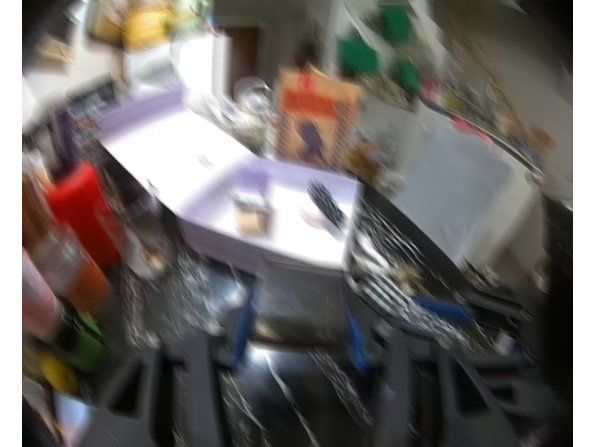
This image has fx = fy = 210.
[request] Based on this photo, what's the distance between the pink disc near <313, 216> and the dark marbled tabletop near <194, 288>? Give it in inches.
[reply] 8.2 in
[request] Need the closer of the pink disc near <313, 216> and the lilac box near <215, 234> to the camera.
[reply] The lilac box
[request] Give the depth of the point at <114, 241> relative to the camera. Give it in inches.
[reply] 7.1 in
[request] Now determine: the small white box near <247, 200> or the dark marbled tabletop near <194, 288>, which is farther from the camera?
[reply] The small white box
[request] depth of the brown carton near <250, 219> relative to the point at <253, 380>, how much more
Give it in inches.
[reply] 5.0 in
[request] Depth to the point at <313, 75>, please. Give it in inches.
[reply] 11.8 in
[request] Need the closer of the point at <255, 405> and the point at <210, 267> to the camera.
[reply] The point at <255, 405>
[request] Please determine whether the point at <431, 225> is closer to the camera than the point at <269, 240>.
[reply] No
